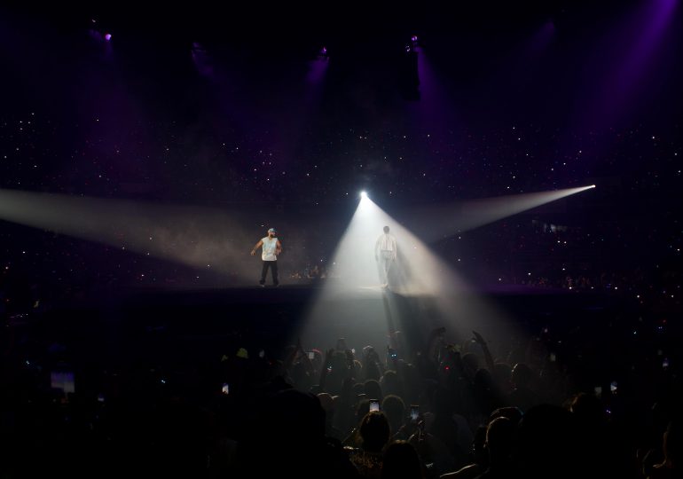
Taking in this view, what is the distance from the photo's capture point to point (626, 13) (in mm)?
15234

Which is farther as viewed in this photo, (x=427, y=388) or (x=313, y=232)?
(x=313, y=232)

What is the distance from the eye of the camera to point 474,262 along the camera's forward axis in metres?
20.0

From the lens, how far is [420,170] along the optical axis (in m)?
20.8

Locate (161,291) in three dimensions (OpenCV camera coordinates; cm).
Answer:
(-495, 143, 1288)

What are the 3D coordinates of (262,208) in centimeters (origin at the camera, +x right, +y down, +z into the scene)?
(-341, -137, 2033)

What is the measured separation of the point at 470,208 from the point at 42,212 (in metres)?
17.0

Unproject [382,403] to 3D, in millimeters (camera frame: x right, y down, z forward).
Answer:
(363, 1439, 4113)

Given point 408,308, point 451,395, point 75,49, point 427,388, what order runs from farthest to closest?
point 75,49, point 408,308, point 427,388, point 451,395

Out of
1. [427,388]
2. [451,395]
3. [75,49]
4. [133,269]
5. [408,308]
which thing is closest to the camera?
[451,395]

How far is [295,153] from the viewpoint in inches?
793

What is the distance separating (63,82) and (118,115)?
201 cm

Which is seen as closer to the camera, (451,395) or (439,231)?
(451,395)

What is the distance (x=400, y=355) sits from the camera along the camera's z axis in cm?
773

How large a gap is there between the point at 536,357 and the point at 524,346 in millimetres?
826

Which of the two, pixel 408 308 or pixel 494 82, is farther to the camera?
pixel 494 82

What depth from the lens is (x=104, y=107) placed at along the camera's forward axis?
17219 mm

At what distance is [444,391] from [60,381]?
4.50 m

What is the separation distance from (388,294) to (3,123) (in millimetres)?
14116

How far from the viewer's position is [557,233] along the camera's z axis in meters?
19.5

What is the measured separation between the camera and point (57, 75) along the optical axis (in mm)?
16016

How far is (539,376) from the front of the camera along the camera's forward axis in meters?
5.72

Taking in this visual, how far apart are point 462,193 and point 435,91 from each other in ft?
14.7
